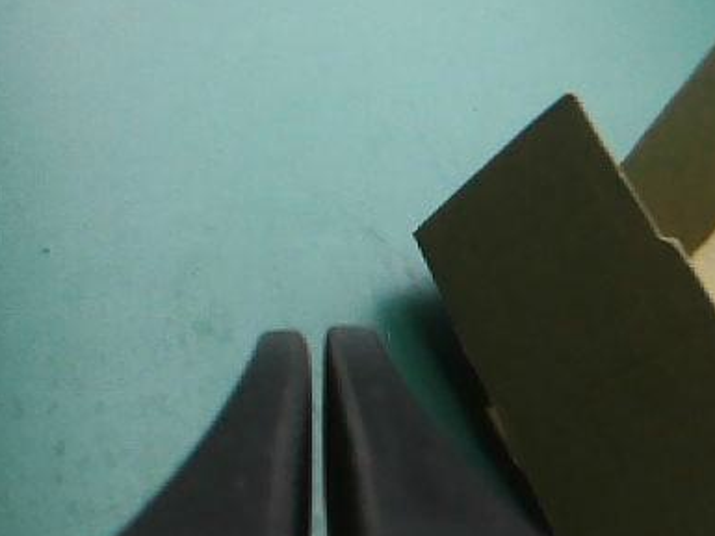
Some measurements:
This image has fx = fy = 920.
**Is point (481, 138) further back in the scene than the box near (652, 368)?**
Yes.

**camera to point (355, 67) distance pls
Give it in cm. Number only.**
48.9

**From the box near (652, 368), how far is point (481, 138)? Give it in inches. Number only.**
8.3

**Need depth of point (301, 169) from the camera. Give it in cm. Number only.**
43.7

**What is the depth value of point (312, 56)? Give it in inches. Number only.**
19.1

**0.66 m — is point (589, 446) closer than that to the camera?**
Yes.

